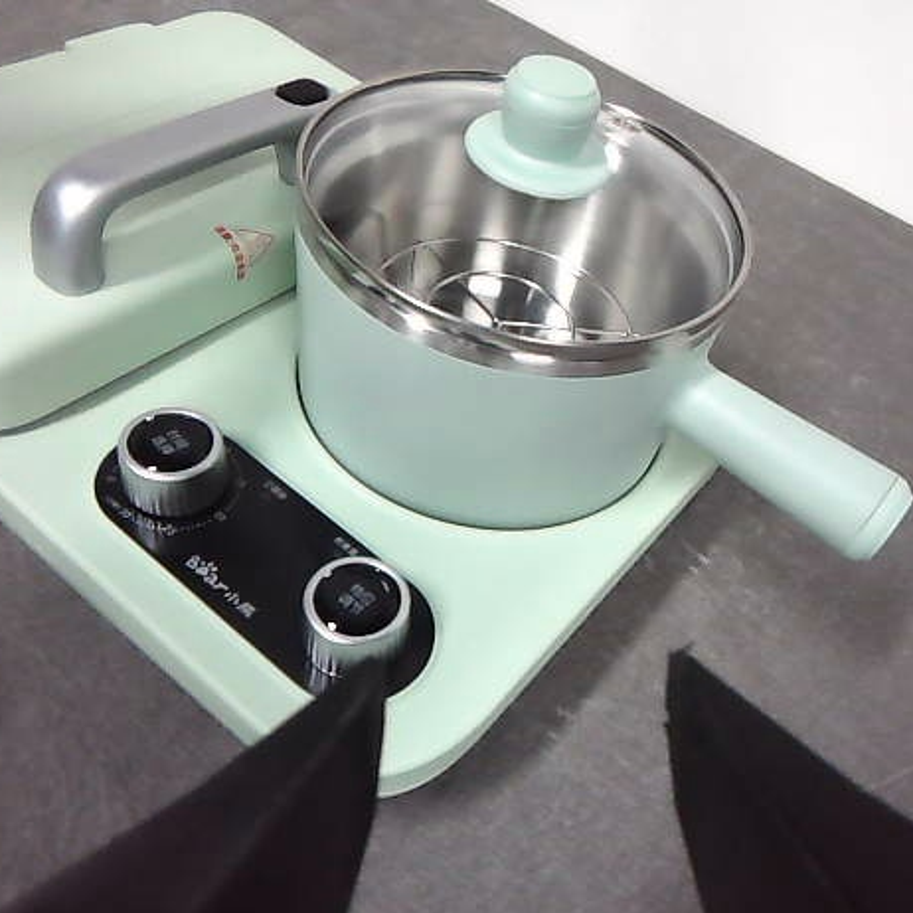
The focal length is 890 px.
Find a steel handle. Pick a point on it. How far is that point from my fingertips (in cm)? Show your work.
Where the fingertips would meet: at (530, 685), depth ~ 12.3 cm
Steel handle: at (133, 166), depth ~ 30.4 cm
Forward = object depth - fingertip depth = 30.4 - 12.3 = 18.1 cm
Right of the fingertips ~ -13.3 cm
Down from the fingertips ~ -13.3 cm
Total distance = sqrt(forward**2 + right**2 + down**2) = sqrt(18.1**2 + (-13.3)**2 + (-13.3)**2) = 26.1 cm
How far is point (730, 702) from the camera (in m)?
0.10
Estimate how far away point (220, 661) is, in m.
0.27
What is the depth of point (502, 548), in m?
0.32
